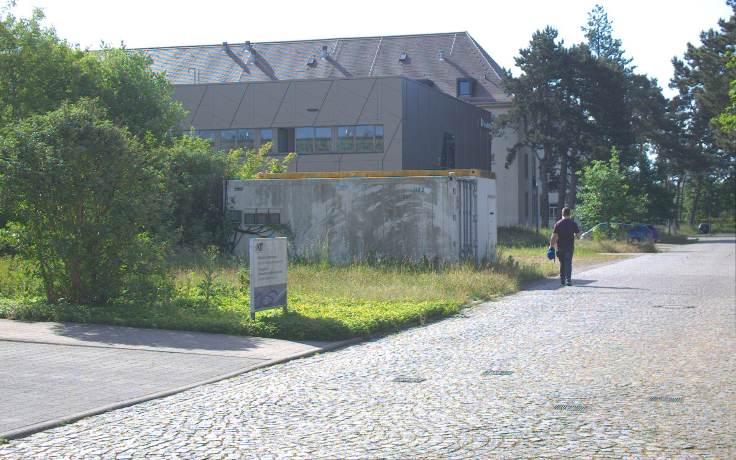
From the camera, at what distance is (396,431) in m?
9.22

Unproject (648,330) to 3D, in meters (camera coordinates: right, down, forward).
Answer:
(3.92, 1.45, 18.17)

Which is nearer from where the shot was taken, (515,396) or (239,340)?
(515,396)

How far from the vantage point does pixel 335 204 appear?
32.5 meters

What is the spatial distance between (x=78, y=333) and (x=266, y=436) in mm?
7461

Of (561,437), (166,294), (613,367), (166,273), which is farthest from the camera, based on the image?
(166,273)

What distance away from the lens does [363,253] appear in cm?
3231

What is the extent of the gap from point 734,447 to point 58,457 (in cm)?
448

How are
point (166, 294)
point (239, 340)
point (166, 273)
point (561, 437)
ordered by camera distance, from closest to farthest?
point (561, 437) < point (239, 340) < point (166, 294) < point (166, 273)

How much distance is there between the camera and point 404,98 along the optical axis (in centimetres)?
7808

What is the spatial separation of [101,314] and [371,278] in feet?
35.3

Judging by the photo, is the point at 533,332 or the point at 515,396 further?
the point at 533,332

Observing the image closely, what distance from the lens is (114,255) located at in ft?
63.0

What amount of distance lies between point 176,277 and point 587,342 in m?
8.43

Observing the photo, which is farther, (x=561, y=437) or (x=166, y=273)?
(x=166, y=273)

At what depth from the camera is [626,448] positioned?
872 cm

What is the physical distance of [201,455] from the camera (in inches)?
330

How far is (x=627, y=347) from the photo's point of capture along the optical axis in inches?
625

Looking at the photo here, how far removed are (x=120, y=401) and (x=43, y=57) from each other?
26217 mm

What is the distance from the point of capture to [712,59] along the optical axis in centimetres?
5499

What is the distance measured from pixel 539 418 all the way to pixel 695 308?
1402 cm

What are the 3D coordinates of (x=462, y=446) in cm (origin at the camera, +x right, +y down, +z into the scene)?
(65, 146, 872)

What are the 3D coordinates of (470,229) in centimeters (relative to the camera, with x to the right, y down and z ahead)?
(256, 10, 3199)
